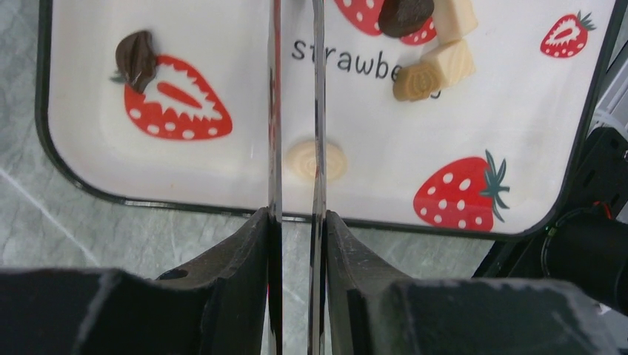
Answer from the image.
**Give your best guess for how wide the chocolate seen at <136, 58> is.
1) 3.9 centimeters 2) 1.9 centimeters**
2) 1.9 centimeters

**Which of these two is further from the camera: the strawberry tray seen at <461, 155>, the chocolate seen at <136, 58>?
1) the strawberry tray 2) the chocolate**
1) the strawberry tray

